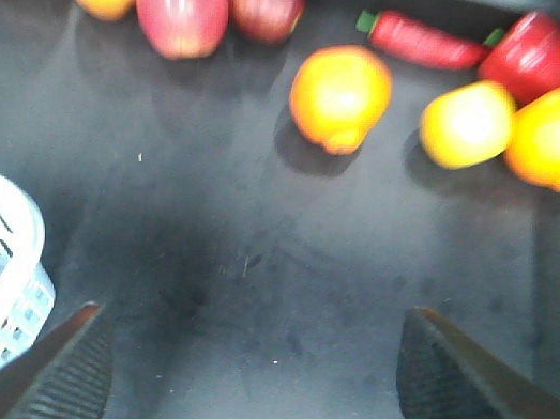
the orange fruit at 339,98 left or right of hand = right
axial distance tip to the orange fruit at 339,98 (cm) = 38.8
